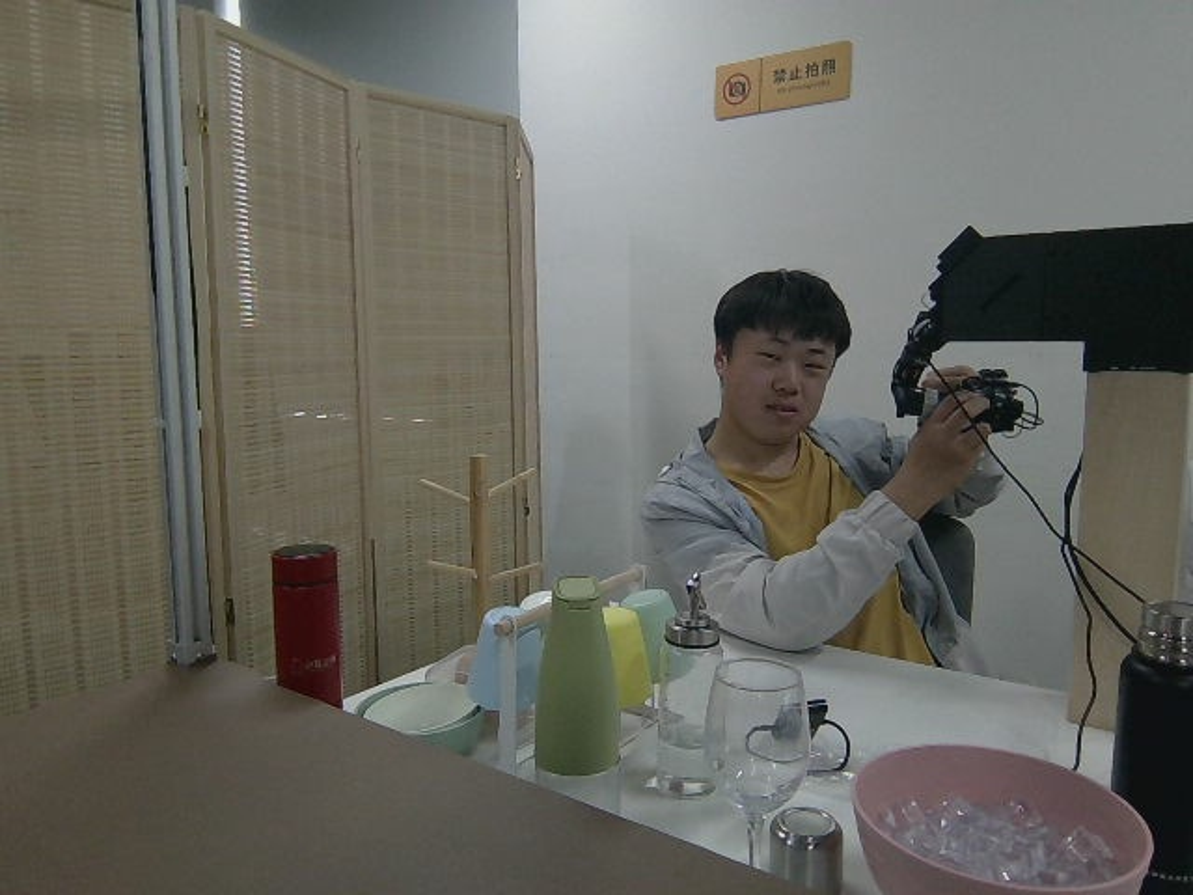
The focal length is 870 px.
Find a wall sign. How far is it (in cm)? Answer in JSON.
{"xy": [809, 75], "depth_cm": 235.9}
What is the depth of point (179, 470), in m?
0.86
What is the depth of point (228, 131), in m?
1.40
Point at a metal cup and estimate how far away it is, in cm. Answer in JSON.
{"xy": [806, 834], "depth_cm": 66.8}
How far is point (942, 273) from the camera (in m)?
1.01
